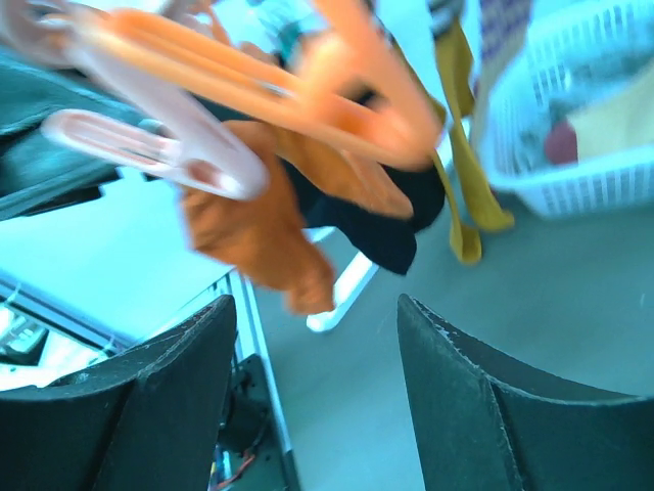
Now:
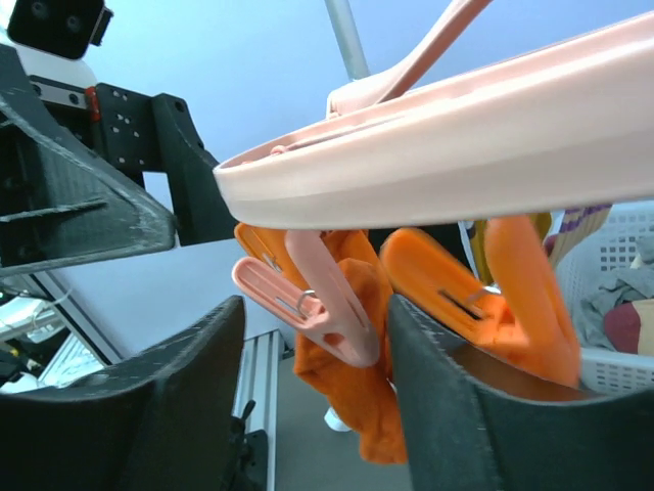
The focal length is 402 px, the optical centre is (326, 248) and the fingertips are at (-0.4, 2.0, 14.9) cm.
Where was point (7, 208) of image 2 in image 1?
out of view
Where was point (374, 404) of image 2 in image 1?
[287, 260]
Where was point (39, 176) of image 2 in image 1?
out of view
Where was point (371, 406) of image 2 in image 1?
[285, 262]
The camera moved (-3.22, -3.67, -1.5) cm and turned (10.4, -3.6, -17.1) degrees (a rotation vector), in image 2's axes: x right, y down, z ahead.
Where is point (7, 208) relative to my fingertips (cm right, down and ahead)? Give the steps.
In image 1: out of view, so can't triangulate
Depth by eye ≈ 16.8 cm
Right of the camera ≈ -13.6 cm
Down from the camera ≈ -1.7 cm
Offset = (right, down, depth) - fingertips = (-13.6, -1.7, 16.8) - (-0.4, 2.0, 14.9) = (-13.2, -3.7, 1.9) cm
Would the fingertips close on that exact spot? no
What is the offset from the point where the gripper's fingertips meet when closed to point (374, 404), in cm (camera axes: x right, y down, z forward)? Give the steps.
In image 1: (287, 260)
Lens distortion: small
Corrected for the turn = (287, 260) rotated by (-10.4, 3.6, 17.1) degrees = (299, 324)
Parallax in y = 324 - 404 = -80 px
Pixels from centre = 324 - 248 = 76 px
Depth = (focal length · move down - pixels from centre · move ahead) / parallax = (402 · (-3.67) - 76 · (-1.5)) / (-80) = (-1475.34 - (-114)) / (-80) = -1361.34 / (-80) = 17.0 cm
Right of the camera = (x - centre x) · depth / focal length = (374 - 326) · 17.0 / 402 = 2.0 cm
Down from the camera = (y - centre y) · depth / focal length = (404 - 248) · 17.0 / 402 = 6.6 cm
Offset = (right, down, depth) - fingertips = (2.0, 6.6, 17.0) - (-0.4, 2.0, 14.9) = (2.4, 4.6, 2.1) cm
Would the fingertips close on that exact spot? no
